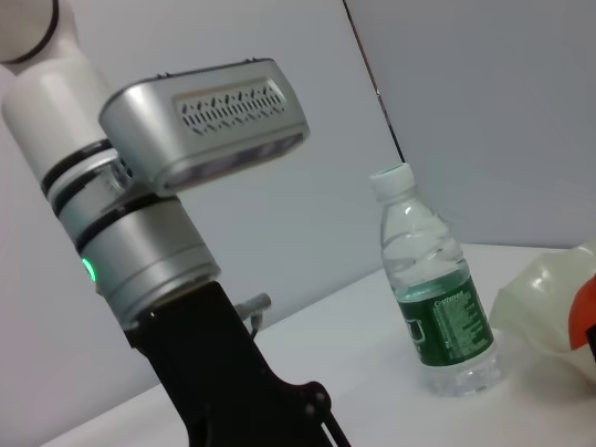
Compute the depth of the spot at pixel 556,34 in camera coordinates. 63.2cm
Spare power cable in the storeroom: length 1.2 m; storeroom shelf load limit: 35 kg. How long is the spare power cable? 1.2 m
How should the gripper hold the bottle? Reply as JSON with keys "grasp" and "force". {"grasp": "around the middle of the body, from the side", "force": "gentle, since thin plastic can crush"}
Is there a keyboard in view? No, there isn't.
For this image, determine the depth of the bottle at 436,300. 49.1cm
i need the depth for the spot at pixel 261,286 90.7cm
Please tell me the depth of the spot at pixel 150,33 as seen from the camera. 83.8cm
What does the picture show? A robot arm with a silver camera and a black gripper is beside a clear plastic bottle with a green label on a white surface, with a pale object and something red-orange at the right edge.
